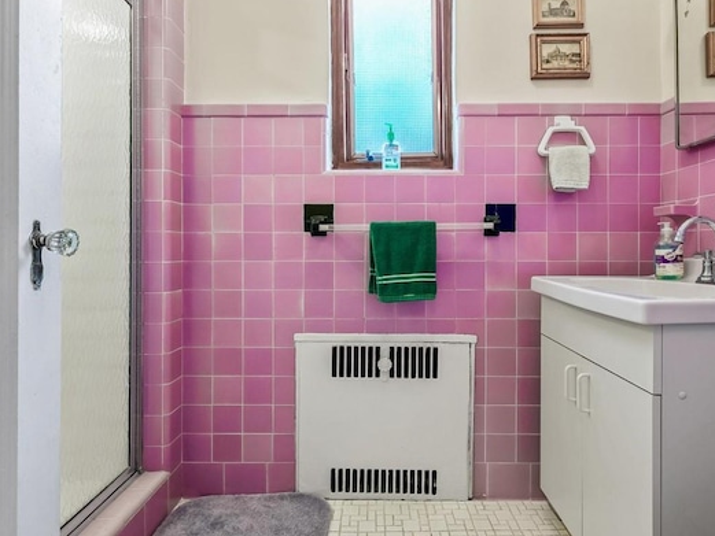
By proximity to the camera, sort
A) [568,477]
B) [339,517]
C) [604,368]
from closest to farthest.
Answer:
[604,368]
[568,477]
[339,517]

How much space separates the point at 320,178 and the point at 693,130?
4.02 ft

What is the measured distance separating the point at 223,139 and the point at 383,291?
0.78m

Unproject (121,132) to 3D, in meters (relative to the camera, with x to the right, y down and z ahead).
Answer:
(-0.72, -0.42, 1.55)

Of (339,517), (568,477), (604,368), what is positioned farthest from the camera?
(339,517)

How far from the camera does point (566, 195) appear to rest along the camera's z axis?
5.61ft

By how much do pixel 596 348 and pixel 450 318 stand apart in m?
0.60

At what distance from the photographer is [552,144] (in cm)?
171

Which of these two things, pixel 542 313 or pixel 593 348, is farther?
pixel 542 313

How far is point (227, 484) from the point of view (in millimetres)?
1811

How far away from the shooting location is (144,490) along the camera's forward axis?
60.5 inches

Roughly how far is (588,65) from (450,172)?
0.61 m

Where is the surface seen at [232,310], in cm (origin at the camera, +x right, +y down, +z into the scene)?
(-44, 15, 179)

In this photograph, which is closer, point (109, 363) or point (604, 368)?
point (604, 368)

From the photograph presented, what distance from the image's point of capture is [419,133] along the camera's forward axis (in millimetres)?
1901

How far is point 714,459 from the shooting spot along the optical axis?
95 cm

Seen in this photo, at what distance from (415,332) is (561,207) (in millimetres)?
678

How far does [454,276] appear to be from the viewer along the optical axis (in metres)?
1.74

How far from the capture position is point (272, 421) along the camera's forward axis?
5.89ft

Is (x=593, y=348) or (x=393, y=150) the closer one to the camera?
(x=593, y=348)

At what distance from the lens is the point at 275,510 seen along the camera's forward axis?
1676 mm

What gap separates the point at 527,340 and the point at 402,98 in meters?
1.02

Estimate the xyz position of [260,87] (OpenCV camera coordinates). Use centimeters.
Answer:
(-34, -65, 176)
